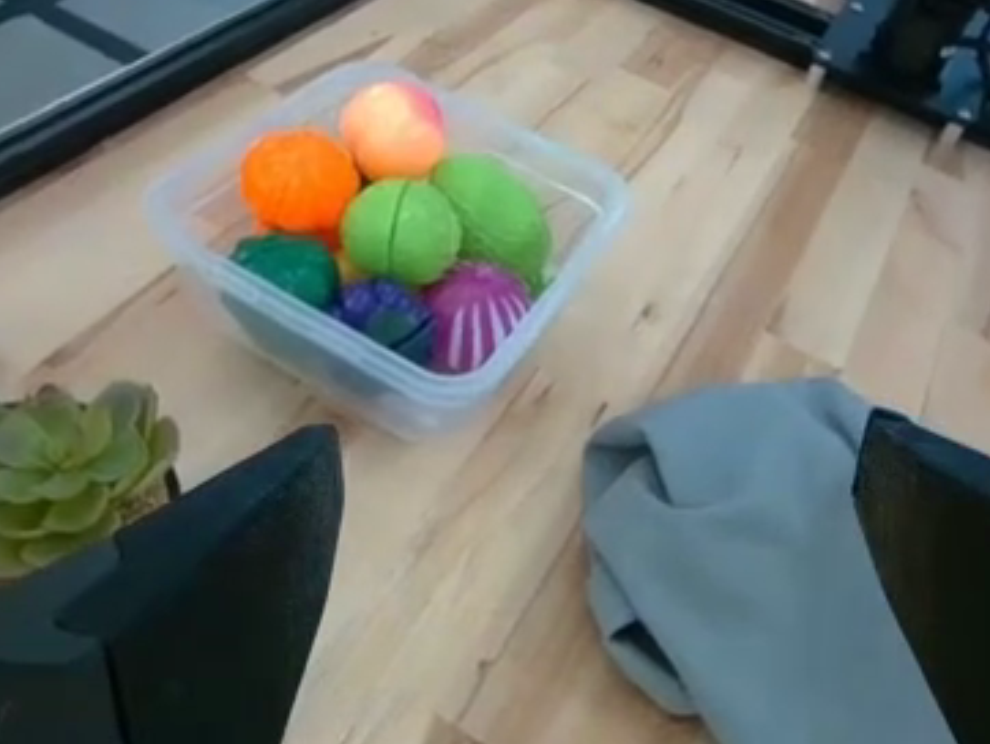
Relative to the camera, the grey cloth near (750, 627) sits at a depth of 31.2 cm.
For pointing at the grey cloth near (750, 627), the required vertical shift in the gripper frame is down.
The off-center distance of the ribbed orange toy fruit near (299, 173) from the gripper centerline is 10.3 cm to the left.
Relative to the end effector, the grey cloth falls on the right.
